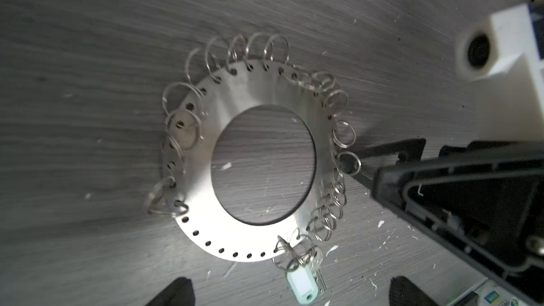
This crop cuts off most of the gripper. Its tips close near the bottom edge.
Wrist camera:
Input: what sideways move puts the gripper in line with the white oval tag seen at (302,285)? (in centimeters)
Output: 1.4 centimeters right
Input: In the direction the gripper is pointing, how far off is the white oval tag seen at (302,285)? (in centimeters)
Output: roughly 6.5 centimeters
